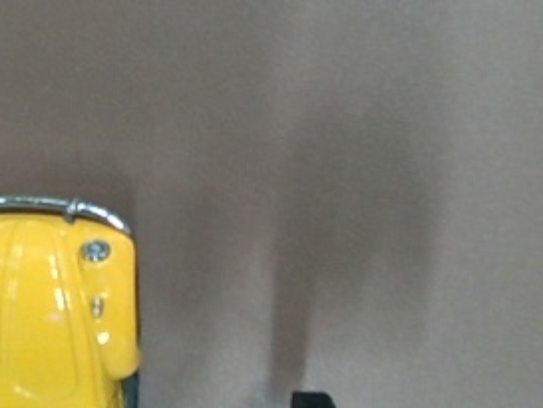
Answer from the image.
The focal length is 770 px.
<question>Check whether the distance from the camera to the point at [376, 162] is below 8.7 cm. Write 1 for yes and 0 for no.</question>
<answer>0</answer>
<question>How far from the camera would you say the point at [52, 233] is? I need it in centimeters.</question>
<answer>14.6 cm</answer>
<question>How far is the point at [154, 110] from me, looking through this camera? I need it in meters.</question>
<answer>0.161 m</answer>
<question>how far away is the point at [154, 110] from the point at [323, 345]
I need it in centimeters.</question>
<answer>6.2 cm</answer>
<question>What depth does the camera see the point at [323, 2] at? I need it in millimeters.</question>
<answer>160 mm</answer>
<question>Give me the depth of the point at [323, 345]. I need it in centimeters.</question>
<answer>17.3 cm</answer>
